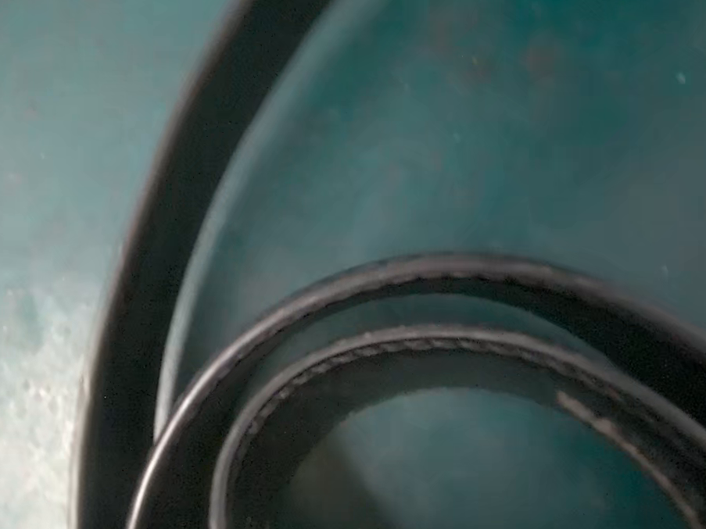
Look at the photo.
Question: What's the range from the camera to the spot at pixel (x=499, y=497)?
Answer: 0.116 meters

Question: Report the depth value at the spot at pixel (x=442, y=462).
Answer: 0.118 meters

Question: Please determine how far apart the spot at pixel (x=499, y=497) and the spot at pixel (x=381, y=199) are.
Answer: 0.066 meters

Question: What's the straight distance from the spot at pixel (x=90, y=12) over to the spot at pixel (x=518, y=442)?
Answer: 0.153 meters

Question: What distance is the spot at pixel (x=46, y=381) from the camera at?
Answer: 0.120 meters

